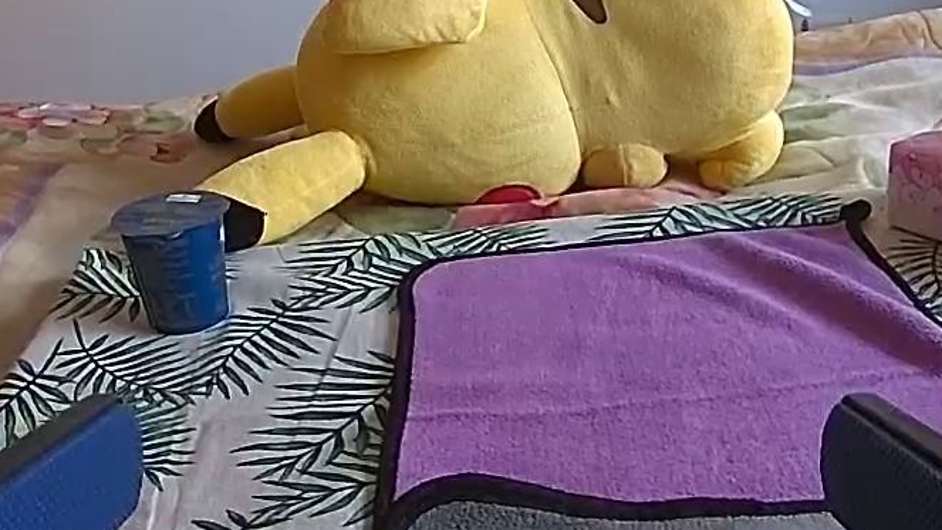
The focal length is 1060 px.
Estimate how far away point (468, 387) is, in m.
0.491
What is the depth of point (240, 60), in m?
1.817
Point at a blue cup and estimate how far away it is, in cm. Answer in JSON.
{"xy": [175, 262], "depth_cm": 55.9}
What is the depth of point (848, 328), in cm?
51.1
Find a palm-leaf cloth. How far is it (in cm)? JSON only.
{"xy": [253, 411], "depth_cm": 49.6}
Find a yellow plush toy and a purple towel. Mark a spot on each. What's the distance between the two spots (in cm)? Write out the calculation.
Yellow plush toy: at (537, 70), depth ≈ 76.5 cm
Purple towel: at (665, 368), depth ≈ 49.4 cm
Gap across the image ≈ 17.1 cm
Depth gap = 76.5 - 49.4 = 27.1 cm
Straight-line distance = sqrt(gap across the image^2 + depth gap^2) = sqrt(17.1^2 + 27.1^2) = 32.0 cm
